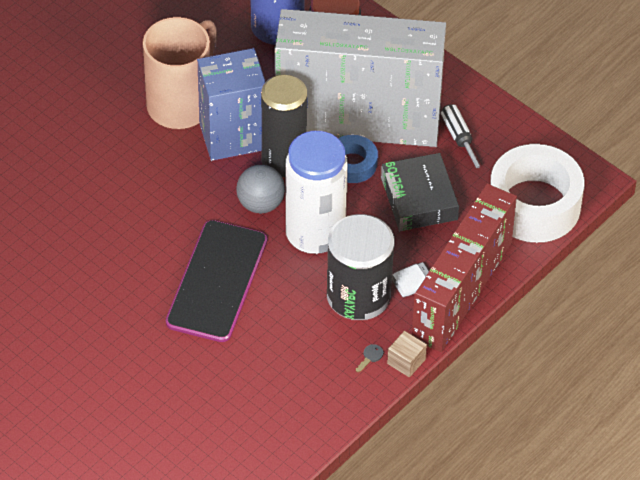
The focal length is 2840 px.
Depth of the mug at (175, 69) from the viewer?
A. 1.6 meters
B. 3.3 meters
B
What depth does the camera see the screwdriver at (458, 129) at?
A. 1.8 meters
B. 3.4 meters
B
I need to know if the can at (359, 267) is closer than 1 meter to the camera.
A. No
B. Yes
A
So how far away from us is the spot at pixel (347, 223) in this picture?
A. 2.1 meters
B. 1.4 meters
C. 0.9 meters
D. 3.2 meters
D
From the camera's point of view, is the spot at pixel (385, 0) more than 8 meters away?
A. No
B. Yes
A
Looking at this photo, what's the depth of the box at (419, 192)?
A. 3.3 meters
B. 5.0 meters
A
